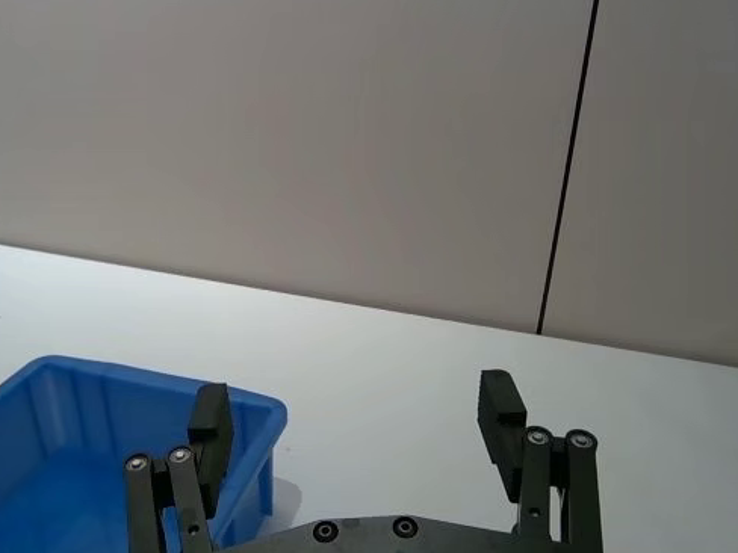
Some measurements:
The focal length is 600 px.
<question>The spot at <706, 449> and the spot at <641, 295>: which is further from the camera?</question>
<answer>spot at <641, 295></answer>
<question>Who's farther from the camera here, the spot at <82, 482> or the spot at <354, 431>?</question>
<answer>spot at <354, 431></answer>
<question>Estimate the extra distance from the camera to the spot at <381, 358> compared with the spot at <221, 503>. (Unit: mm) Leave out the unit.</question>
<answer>253</answer>
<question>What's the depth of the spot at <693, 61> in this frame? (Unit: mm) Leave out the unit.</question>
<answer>455</answer>
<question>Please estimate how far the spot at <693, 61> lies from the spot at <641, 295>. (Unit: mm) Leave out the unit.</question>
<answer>202</answer>
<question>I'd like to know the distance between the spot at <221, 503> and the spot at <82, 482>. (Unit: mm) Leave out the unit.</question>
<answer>159</answer>
